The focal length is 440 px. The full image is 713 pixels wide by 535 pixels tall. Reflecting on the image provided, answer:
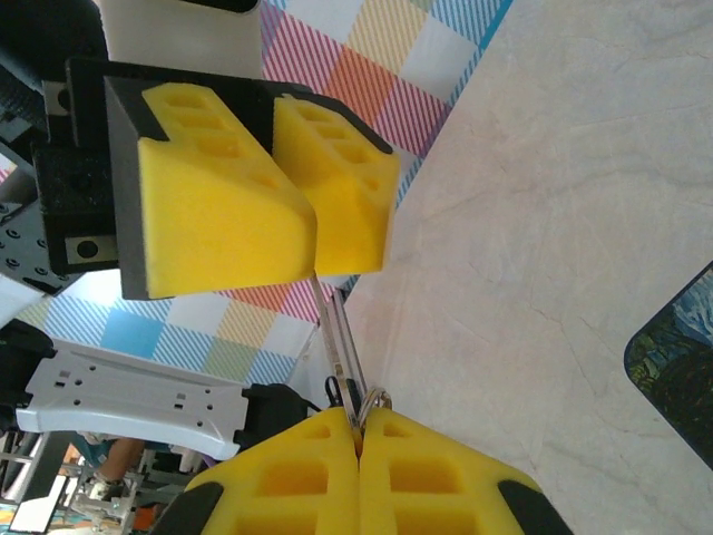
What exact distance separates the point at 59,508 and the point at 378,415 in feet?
13.799

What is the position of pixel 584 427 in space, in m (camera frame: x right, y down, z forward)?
(0.148, 0.100, 0.275)

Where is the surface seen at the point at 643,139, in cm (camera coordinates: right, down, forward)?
(20.7, -9.1, 30.7)

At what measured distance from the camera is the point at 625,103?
332 millimetres

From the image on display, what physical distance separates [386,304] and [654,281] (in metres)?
0.351

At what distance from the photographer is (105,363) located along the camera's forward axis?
42.3cm

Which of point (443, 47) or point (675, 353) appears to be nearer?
point (675, 353)

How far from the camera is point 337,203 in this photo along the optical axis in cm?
10.6

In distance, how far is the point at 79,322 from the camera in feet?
2.395

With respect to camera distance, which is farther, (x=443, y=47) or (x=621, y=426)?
(x=443, y=47)

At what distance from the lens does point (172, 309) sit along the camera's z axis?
74.9cm

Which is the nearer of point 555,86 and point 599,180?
point 599,180

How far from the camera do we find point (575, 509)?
263 millimetres

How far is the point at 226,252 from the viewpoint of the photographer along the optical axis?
88mm

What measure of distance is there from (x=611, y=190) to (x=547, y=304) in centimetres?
9.5

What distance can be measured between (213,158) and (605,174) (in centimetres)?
32.8

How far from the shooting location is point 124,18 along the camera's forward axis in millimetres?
126
